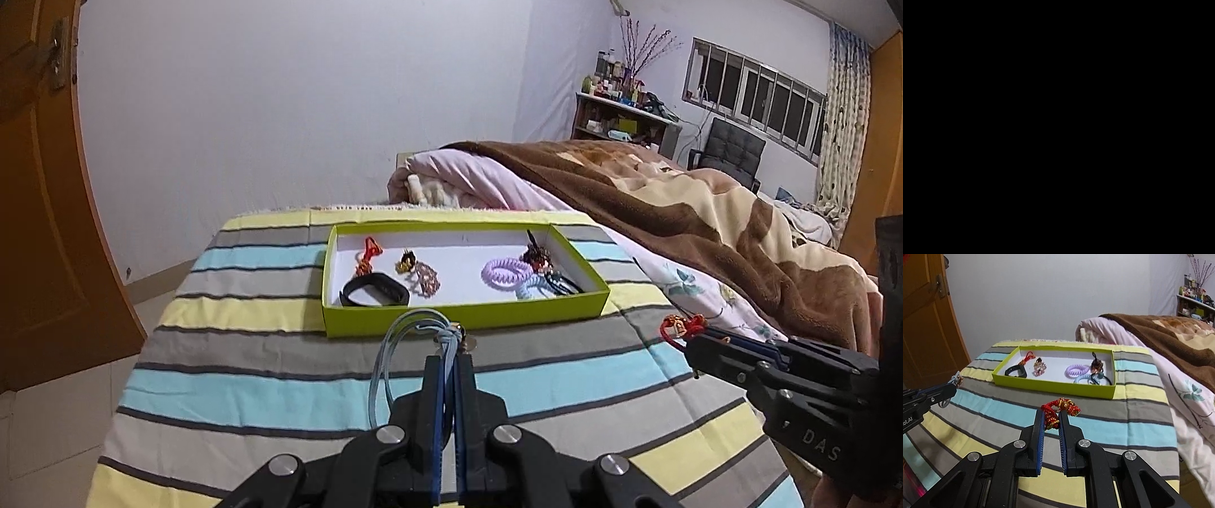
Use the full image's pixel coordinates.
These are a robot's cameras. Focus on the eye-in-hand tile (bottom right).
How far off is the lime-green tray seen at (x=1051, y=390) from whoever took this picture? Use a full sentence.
From where the picture was taken, the lime-green tray seen at (x=1051, y=390) is about 30.9 centimetres away.
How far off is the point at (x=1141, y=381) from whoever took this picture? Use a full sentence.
From where the picture was taken, the point at (x=1141, y=381) is about 30.9 centimetres away.
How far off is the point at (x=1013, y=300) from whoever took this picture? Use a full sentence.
From where the picture was taken, the point at (x=1013, y=300) is about 113.8 centimetres away.
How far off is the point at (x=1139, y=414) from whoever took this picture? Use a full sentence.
From where the picture was taken, the point at (x=1139, y=414) is about 24.1 centimetres away.
